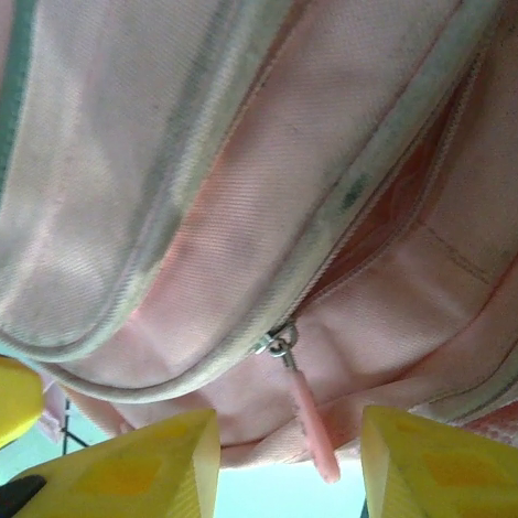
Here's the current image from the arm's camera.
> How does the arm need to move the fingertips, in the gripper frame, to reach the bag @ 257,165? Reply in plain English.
The TCP reaches the bag @ 257,165 after a tool-frame translation of 7 mm to the left, 49 mm up and 32 mm forward.
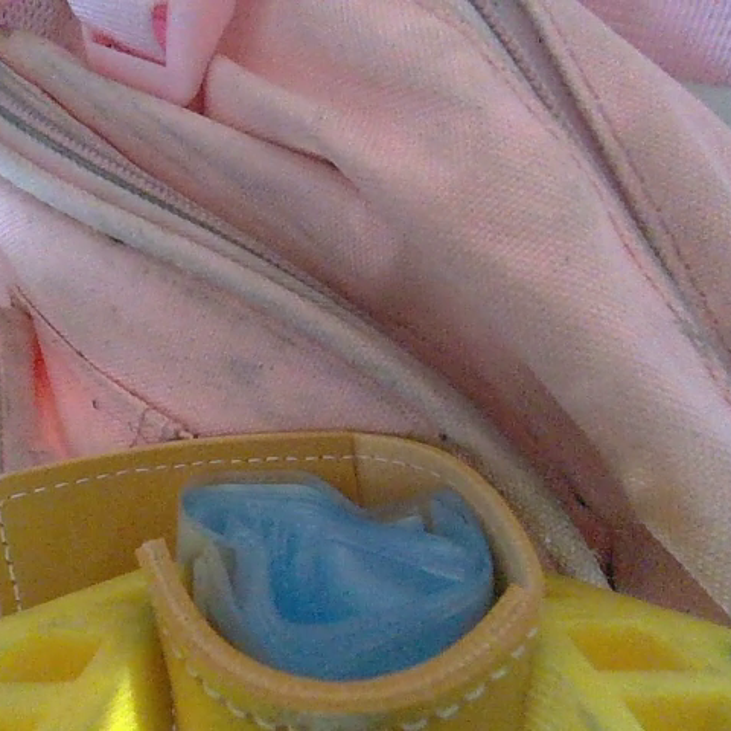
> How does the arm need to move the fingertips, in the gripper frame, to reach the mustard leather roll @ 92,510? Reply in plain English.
The TCP reaches the mustard leather roll @ 92,510 after a tool-frame translation of 39 mm to the left, 9 mm up and 8 mm forward.
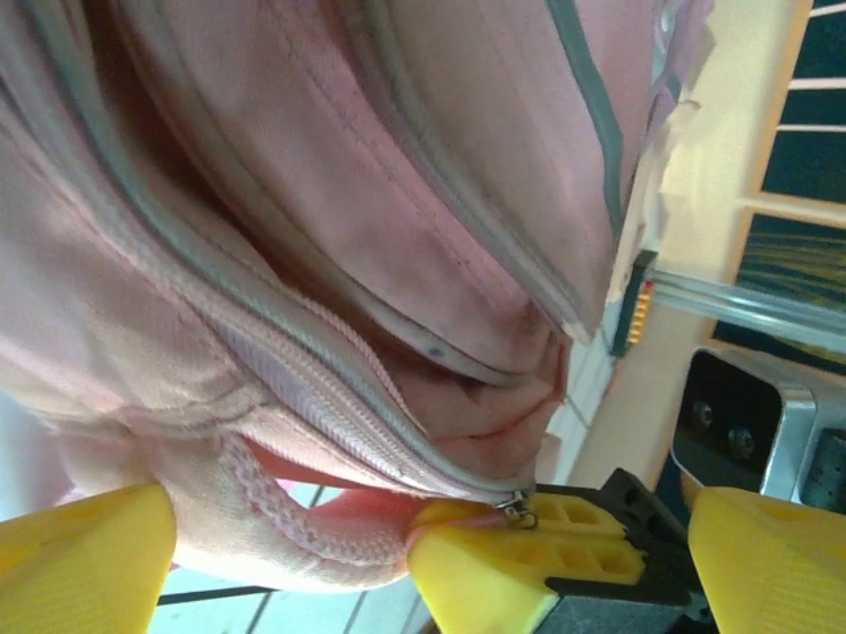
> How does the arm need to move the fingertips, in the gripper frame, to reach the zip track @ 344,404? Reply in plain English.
The TCP reaches the zip track @ 344,404 after a tool-frame translation of 15 mm to the left, 17 mm up and 8 mm forward.
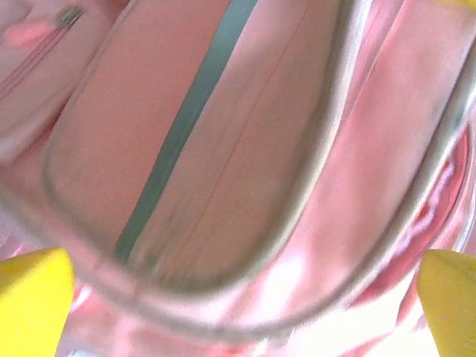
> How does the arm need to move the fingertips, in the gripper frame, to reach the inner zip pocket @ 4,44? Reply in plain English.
The TCP reaches the inner zip pocket @ 4,44 after a tool-frame translation of 153 mm to the left, 16 mm up and 168 mm forward.
